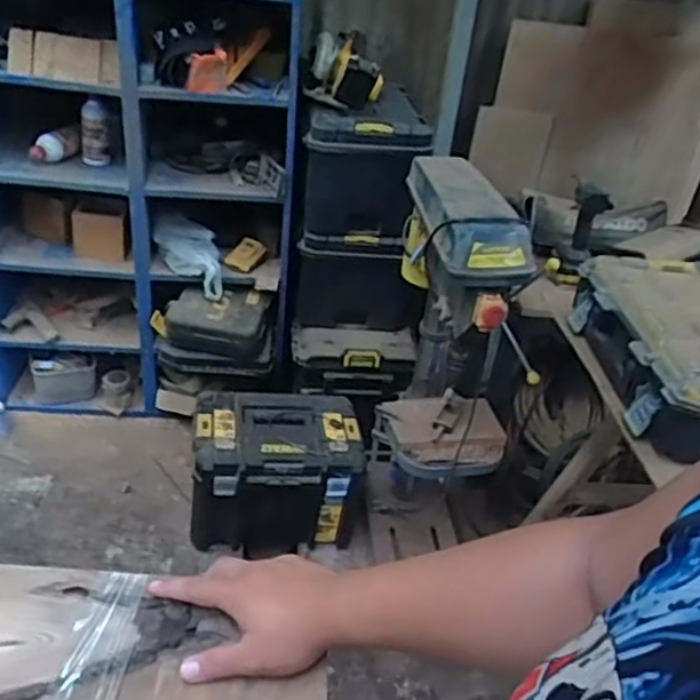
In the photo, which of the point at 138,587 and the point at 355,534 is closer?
the point at 138,587

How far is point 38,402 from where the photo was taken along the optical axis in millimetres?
2114

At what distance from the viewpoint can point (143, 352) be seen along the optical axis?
209.9cm

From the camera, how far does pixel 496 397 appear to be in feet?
6.553

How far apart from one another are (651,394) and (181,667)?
72.5cm

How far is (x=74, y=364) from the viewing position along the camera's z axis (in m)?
2.115

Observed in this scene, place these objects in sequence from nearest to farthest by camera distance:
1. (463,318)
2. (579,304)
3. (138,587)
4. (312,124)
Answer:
(138,587) → (579,304) → (463,318) → (312,124)

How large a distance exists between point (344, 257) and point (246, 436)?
54.8 cm

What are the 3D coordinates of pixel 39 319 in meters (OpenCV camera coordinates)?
(-0.889, -0.087, 2.045)

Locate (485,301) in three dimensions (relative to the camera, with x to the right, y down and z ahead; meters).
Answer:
(0.261, -0.094, 1.376)

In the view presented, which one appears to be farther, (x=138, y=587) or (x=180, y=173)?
(x=180, y=173)

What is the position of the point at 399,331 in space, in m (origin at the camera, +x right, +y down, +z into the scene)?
(0.146, -0.055, 2.091)

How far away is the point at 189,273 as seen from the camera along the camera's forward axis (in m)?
1.946

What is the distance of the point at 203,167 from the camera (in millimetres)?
2023

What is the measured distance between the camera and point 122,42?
1.648m

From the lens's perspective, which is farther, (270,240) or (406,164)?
(270,240)

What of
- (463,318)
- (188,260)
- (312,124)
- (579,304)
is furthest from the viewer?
(188,260)

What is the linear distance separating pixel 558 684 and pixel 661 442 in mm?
760

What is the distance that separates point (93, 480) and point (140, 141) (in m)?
0.918

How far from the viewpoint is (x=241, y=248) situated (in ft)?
6.685

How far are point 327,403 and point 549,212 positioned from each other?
30.92 inches

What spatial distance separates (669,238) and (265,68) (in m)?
1.128

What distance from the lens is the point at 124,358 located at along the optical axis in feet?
7.004
